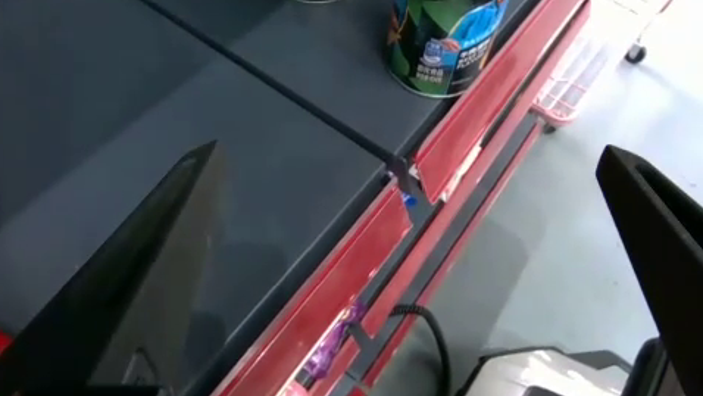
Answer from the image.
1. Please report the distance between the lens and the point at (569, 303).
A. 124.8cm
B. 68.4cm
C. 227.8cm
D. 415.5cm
A
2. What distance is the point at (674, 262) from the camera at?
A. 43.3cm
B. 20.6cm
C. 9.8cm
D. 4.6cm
C
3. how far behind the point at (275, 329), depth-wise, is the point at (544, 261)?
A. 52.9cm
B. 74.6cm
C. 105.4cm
C
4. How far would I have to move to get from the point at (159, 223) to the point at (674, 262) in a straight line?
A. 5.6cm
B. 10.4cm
B
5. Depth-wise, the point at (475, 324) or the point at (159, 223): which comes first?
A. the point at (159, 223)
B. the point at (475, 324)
A
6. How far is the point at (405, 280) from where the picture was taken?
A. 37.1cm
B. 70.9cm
B
